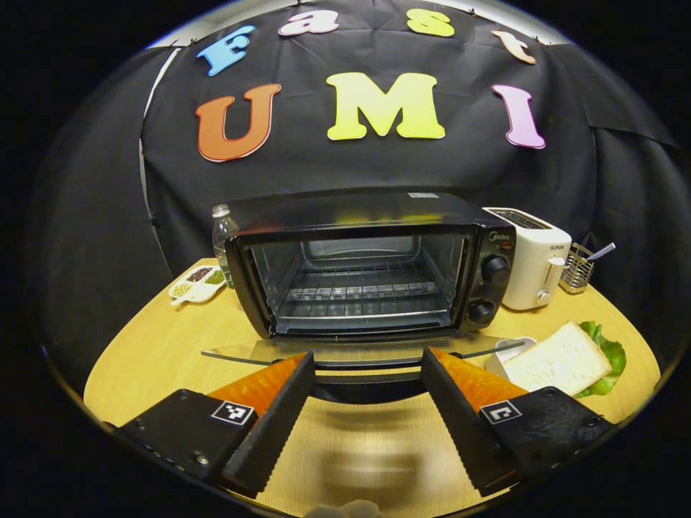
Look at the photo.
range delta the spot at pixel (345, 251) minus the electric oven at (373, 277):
0.062 meters
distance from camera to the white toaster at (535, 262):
0.258 meters
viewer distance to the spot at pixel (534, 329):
0.262 meters
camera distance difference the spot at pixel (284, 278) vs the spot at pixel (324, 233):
0.129 meters
